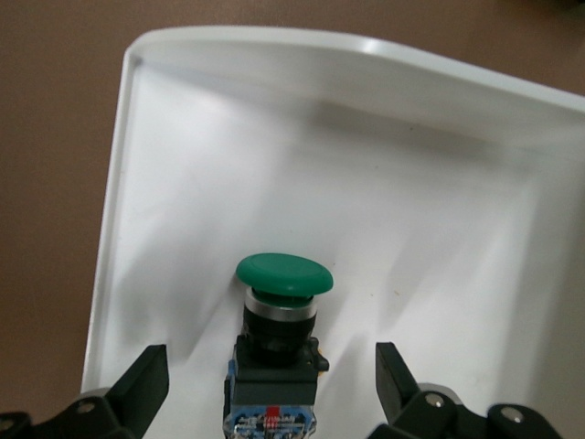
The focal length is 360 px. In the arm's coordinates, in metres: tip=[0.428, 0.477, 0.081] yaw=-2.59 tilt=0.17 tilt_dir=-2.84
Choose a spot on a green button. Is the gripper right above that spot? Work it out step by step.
Green button: pixel (282, 275)
Where the gripper would land: (271, 349)
Error right in the image ≈ 0.002 m
Error up in the image ≈ 0.043 m
Image right, in the arm's axes = (cos(yaw), sin(yaw)) = (cos(-2.59), sin(-2.59)) = (-0.852, -0.524)
Image up, in the arm's axes = (-sin(yaw), cos(yaw)) = (0.524, -0.852)
Move = error right · image right + error up · image up = 0.002 · (-0.852, -0.524) + 0.043 · (0.524, -0.852) = (0.021, -0.038) m
Goal = tip + move = (0.428, 0.477) + (0.021, -0.038) = (0.449, 0.439) m
Length of the move = √(0.021² + (-0.038)²) = 0.043 m
Lined up (within 0.02 m)? 0.043 ≥ 0.02, so no
